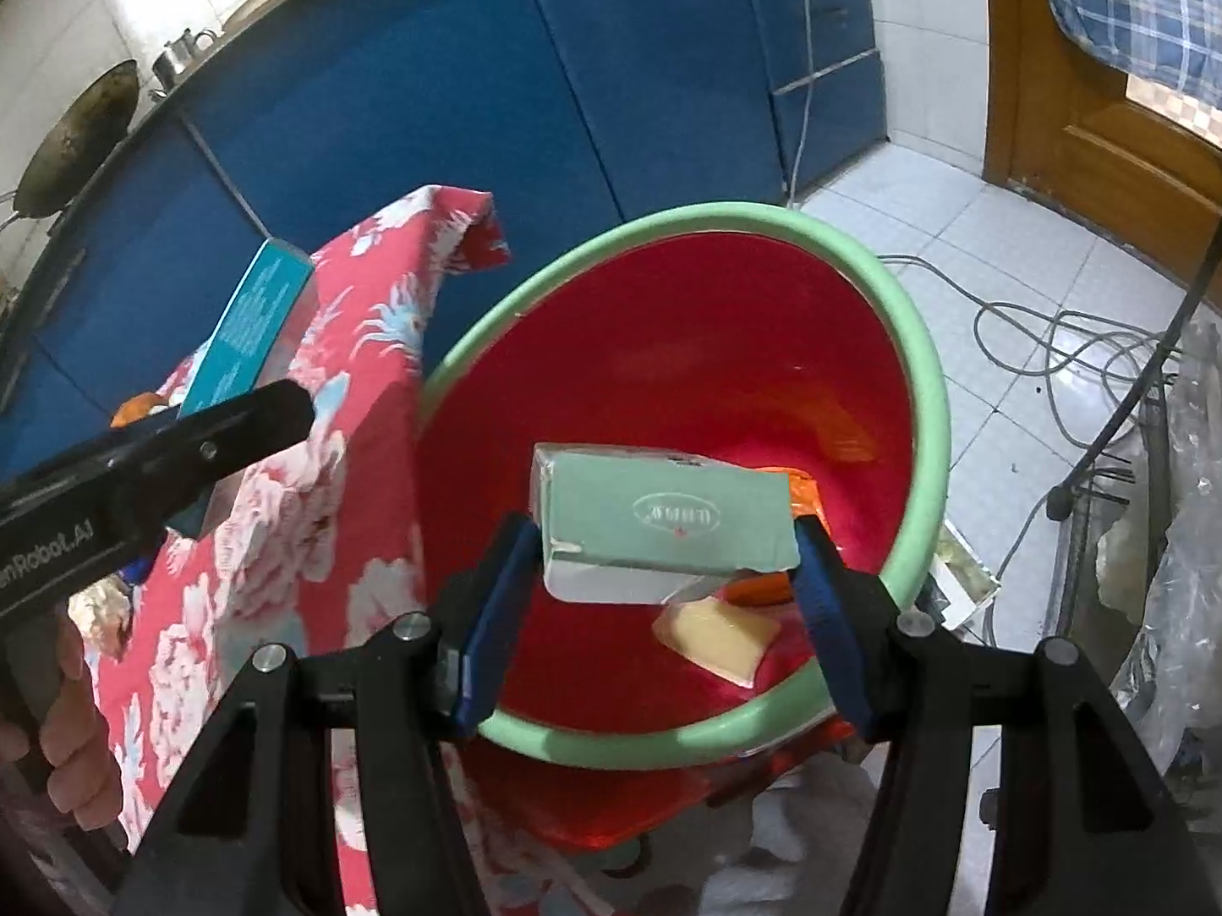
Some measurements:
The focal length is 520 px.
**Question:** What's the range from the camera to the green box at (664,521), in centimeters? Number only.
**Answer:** 10.5

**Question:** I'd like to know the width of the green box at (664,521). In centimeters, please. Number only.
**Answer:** 3.4

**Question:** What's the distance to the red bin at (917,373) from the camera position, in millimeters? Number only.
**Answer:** 155

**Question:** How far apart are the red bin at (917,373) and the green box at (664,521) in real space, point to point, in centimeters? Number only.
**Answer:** 10.2

